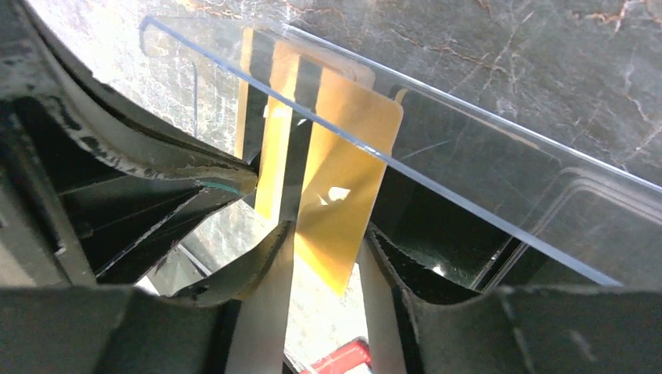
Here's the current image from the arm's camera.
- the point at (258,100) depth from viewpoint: 17.3 cm
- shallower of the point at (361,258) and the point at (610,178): the point at (610,178)
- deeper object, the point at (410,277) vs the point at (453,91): the point at (453,91)
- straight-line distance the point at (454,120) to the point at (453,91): 1.0 cm
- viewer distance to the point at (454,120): 11.8 cm
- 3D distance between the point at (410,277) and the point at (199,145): 9.5 cm
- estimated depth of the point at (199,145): 13.2 cm
